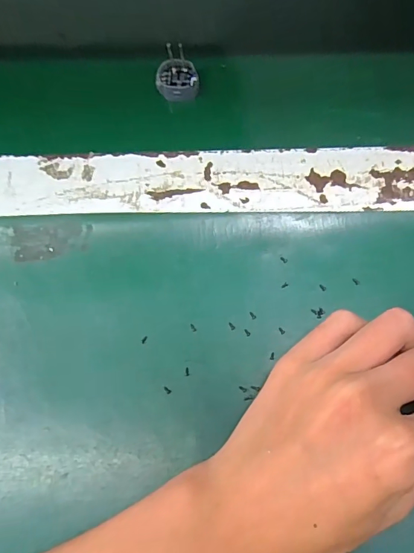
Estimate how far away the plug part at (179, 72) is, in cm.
30.4
